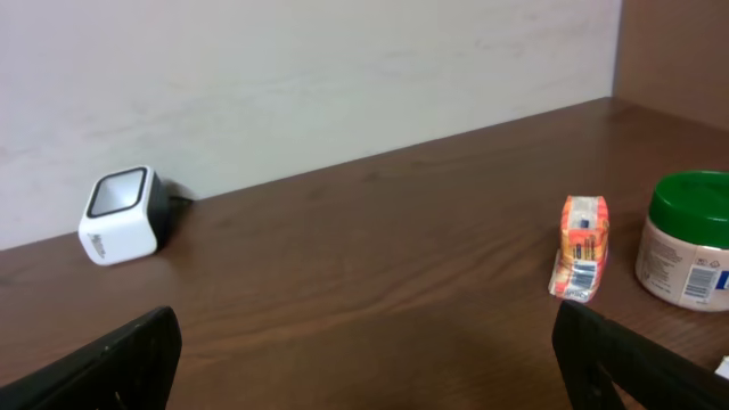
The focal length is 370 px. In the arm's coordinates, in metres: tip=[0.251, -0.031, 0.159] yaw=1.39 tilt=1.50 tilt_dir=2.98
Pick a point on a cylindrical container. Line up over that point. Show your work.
Cylindrical container: pixel (681, 265)
Where the gripper would land: below the picture
Error right in the picture ≈ 0.203 m
Error up in the picture ≈ 0.144 m
Picture right, in the arm's axes = (cos(yaw), sin(yaw)) = (cos(1.39), sin(1.39)) = (0.180, 0.984)
Picture up, in the arm's axes = (-sin(yaw), cos(yaw)) = (-0.984, 0.180)
Move = error right · picture right + error up · picture up = 0.203 · (0.180, 0.984) + 0.144 · (-0.984, 0.180) = (-0.105, 0.226) m
New position = tip + move = (0.251, -0.031) + (-0.105, 0.226) = (0.146, 0.195) m
Length of the move = √((-0.105)² + 0.226²) = 0.249 m
Lined up before moving (within 0.02 m)? 0.249 ≥ 0.02, so no
